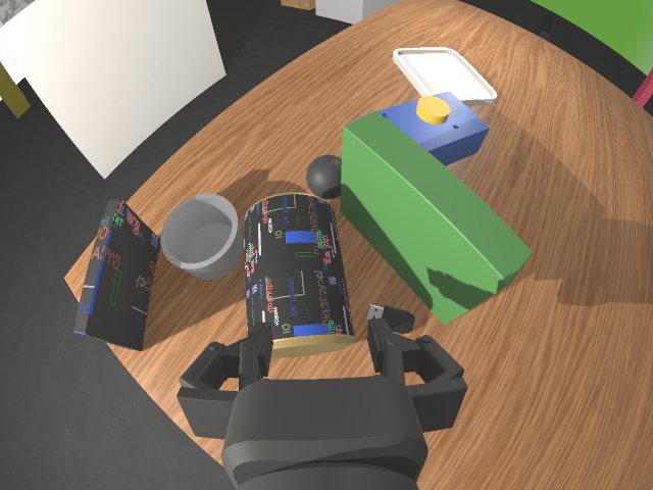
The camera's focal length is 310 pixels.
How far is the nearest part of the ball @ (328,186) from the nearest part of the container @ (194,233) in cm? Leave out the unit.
7
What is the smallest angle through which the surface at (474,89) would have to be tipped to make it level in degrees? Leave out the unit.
0
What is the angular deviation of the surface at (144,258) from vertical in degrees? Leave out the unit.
0
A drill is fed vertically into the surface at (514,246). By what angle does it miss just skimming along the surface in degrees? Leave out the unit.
90
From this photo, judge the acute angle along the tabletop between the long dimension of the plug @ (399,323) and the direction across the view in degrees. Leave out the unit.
18
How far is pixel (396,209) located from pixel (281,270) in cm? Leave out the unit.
9
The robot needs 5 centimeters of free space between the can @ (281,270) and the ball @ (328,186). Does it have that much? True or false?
False
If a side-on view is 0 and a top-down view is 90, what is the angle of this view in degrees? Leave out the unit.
64
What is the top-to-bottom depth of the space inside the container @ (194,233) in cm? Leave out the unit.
4
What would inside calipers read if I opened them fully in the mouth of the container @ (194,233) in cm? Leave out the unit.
6
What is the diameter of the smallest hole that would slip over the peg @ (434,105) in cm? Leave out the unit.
4
